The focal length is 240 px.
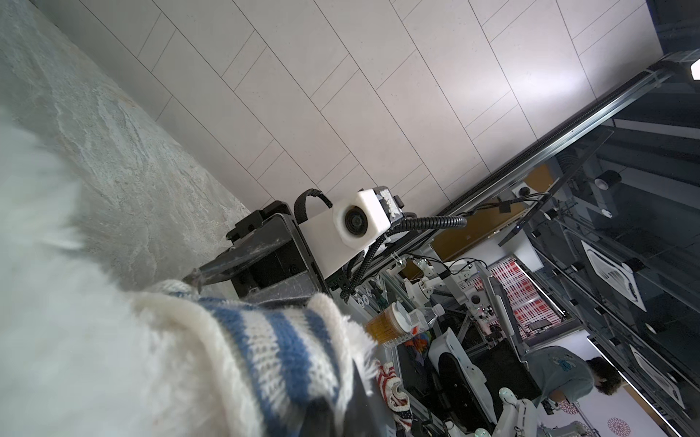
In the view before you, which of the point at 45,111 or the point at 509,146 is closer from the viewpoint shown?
the point at 45,111

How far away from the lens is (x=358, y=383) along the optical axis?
78 millimetres

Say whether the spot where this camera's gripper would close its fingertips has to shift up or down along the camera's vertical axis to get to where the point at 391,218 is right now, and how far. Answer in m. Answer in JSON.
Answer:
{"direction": "up", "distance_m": 0.060}

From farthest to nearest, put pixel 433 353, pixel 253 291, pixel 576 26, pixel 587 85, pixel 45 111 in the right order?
1. pixel 433 353
2. pixel 587 85
3. pixel 576 26
4. pixel 45 111
5. pixel 253 291

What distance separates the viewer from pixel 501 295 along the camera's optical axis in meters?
0.551

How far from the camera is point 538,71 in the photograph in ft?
1.876

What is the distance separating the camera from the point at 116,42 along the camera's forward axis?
572 millimetres

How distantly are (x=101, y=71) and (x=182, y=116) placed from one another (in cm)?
16.0

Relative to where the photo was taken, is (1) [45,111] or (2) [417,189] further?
(2) [417,189]

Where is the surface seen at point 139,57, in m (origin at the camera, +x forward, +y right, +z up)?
(0.585, -0.472, 0.392)

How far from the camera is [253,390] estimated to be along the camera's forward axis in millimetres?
68

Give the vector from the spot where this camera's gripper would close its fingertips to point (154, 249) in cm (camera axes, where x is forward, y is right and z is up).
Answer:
(31.7, -30.6, 2.5)

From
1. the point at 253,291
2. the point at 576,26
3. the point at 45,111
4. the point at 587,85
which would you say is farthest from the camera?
the point at 587,85

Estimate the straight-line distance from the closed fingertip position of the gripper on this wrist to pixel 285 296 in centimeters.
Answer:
8.1

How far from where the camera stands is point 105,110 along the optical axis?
0.490 metres

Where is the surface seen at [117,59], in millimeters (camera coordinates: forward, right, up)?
(587, -526, 391)

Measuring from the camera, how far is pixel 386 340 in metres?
0.785

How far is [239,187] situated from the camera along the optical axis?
722 mm

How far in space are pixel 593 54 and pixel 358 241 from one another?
77.5cm

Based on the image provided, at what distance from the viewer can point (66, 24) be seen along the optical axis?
0.559 meters

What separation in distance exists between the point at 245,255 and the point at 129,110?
23.99 inches

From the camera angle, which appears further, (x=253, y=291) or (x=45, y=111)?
(x=45, y=111)

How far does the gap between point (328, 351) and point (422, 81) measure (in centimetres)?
66.7

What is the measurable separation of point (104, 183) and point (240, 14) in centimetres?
43.7

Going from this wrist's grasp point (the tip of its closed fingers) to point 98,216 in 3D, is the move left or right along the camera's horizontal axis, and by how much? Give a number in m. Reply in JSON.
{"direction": "left", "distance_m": 0.363}

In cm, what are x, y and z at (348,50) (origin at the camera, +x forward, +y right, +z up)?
(56.8, 2.4, 39.5)

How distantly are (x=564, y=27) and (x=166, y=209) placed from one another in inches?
35.76
